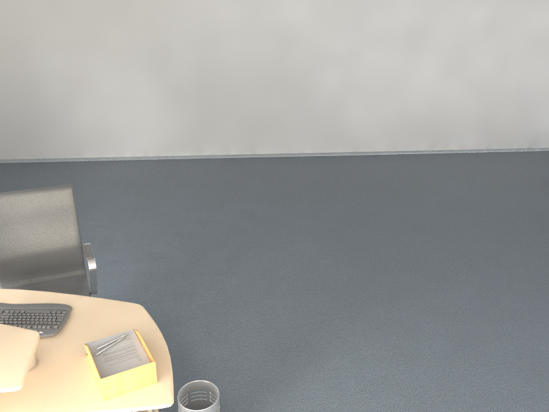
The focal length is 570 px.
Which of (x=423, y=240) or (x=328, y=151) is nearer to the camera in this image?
(x=423, y=240)

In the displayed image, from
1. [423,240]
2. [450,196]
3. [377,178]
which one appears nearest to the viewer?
[423,240]

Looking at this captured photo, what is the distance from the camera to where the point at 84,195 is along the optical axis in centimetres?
574

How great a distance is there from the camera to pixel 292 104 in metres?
6.59

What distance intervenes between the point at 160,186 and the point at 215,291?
6.63 feet

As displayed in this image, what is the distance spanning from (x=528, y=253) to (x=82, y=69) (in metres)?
4.78

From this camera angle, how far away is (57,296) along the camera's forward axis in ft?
9.74

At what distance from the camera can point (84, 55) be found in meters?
6.06

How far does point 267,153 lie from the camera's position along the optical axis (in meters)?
6.81

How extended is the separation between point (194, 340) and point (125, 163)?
3.25 m

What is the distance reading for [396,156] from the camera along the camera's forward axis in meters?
6.93

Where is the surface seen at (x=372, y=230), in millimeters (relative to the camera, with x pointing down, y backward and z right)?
(226, -5229, 905)

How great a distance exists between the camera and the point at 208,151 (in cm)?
671

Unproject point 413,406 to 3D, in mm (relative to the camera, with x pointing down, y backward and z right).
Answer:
(1173, -3298, 813)

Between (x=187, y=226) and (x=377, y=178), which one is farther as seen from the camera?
(x=377, y=178)

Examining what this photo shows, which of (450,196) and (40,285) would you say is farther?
(450,196)

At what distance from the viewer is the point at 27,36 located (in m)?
5.91

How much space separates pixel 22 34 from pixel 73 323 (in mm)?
4186

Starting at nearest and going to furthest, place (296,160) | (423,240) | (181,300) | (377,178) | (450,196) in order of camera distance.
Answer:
(181,300) < (423,240) < (450,196) < (377,178) < (296,160)

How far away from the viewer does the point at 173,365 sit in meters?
3.58

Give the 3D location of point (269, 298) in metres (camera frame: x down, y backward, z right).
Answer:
(0.69, -4.24, -0.04)

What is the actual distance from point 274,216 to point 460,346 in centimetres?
222

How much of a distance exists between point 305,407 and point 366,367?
1.74ft
